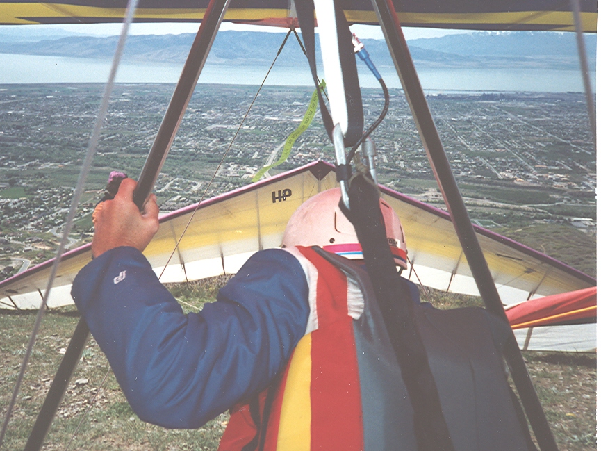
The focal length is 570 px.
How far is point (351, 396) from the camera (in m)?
0.978
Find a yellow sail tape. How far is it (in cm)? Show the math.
Position in the image: (293, 135)
Edge pixels: (254, 182), (324, 84)
Span in the image = √((324 − 254)² + (182 − 84)²) = 120 px
Real span ≈ 40.7 cm
Depth = focal length × real span ÷ span in the image = 570 × 40.7 ÷ 120 = 193.3 cm
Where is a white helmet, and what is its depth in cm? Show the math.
Position in the image: (339, 228)
Edge pixels: (289, 219), (404, 240)
Span in the image = √((404 − 289)² + (240 − 219)²) = 117 px
Real span ≈ 25.2 cm
Depth = focal length × real span ÷ span in the image = 570 × 25.2 ÷ 117 = 122.8 cm
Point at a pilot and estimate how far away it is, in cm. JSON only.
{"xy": [244, 340], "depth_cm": 94.1}
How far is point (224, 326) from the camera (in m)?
0.939
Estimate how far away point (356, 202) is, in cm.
97.3
